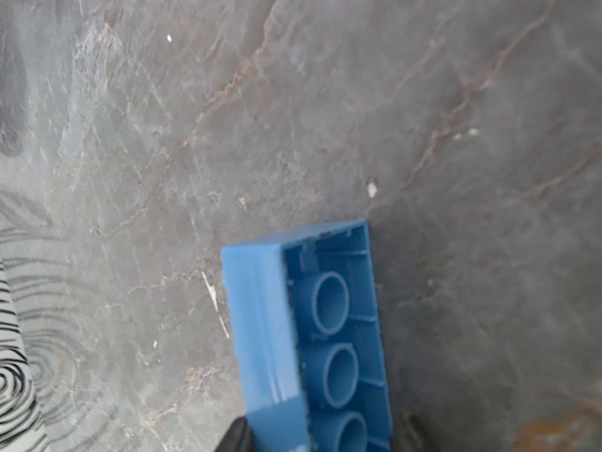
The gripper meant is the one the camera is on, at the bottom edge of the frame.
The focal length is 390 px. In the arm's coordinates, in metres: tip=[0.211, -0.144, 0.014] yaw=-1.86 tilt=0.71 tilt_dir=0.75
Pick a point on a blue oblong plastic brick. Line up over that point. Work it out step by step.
Blue oblong plastic brick: at (309, 351)
Going straight down, the gripper lands at: (321, 438)
Error right in the picture ≈ 0.003 m
Error up in the picture ≈ 0.025 m
Picture right, in the arm's axes = (cos(yaw), sin(yaw)) = (cos(-1.86), sin(-1.86)) = (-0.285, -0.958)
Picture up, in the arm's axes = (-sin(yaw), cos(yaw)) = (0.958, -0.285)
Move = error right * picture right + error up * picture up = 0.003 * (-0.285, -0.958) + 0.025 * (0.958, -0.285) = (0.023, -0.010) m
Goal = tip + move = (0.211, -0.144) + (0.023, -0.010) = (0.234, -0.154) m
Length of the move = sqrt(0.023^2 + (-0.010)^2) = 0.025 m
Lined up already (within 0.02 m)? 0.025 >= 0.02, so no
